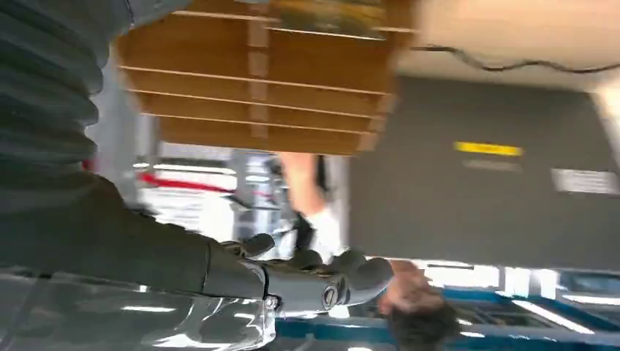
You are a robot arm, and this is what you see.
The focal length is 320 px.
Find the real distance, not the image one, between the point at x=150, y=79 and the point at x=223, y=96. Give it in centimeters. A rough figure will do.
6 cm

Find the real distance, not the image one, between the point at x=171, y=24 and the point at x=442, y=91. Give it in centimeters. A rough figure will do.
33 cm

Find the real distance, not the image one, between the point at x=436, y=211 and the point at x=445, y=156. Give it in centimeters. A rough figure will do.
7 cm

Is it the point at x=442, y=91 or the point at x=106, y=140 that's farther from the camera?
The point at x=106, y=140

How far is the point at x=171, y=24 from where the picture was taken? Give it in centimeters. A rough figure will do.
23 cm

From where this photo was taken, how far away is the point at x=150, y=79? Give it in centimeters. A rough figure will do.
25 cm

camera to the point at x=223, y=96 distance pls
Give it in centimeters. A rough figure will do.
25 cm

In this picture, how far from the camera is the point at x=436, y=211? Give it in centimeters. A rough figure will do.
36 cm

